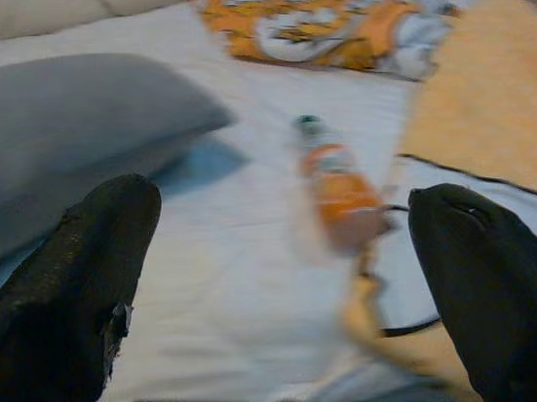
Which half of the picture would contain the bottle located at [350, 207], left or right, after a flip that keeps the top and bottom edges where they are?
Answer:
Left
Poking the grey pillow located at [33, 133] so it moves away from the image's vertical centre line: right or left side?
Answer:
Right
Pushed sideways the short way to the frame's border, which border does the bottle located at [350, 207] hit, right or left?
Answer:
Right
